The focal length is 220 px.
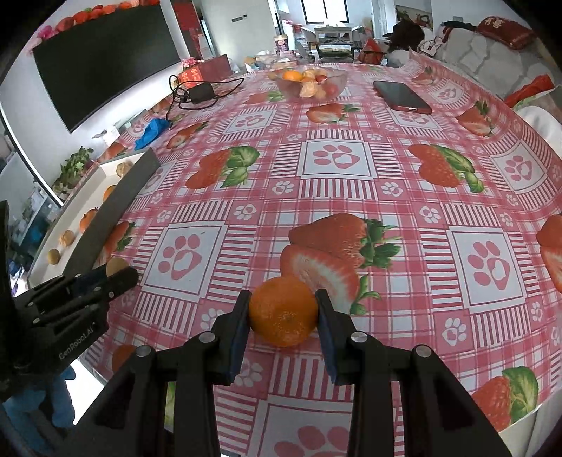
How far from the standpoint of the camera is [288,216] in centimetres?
17.1

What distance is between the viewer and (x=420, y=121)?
0.771ft

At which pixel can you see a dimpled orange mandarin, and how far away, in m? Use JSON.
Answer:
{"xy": [282, 316], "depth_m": 0.092}

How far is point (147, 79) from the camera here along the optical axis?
1.603 m

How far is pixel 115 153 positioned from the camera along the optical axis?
14.96 inches

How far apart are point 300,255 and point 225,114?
33.1 centimetres

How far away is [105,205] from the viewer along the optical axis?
0.200 meters

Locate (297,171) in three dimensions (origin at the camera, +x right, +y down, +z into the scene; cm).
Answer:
(1.4, -6.6, 20.1)

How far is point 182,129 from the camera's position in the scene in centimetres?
35.5

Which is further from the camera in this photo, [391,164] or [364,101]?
[364,101]

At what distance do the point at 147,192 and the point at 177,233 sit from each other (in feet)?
0.390

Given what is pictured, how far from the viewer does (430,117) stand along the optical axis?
0.241 m

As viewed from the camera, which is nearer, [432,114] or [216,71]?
[432,114]

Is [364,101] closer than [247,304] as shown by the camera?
No

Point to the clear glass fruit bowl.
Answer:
(309, 82)

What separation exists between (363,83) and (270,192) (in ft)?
1.261

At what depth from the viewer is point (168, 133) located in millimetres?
369

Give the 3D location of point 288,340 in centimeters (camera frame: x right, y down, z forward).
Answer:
(0.2, 4.7, 9.3)

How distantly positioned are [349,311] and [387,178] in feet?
0.415
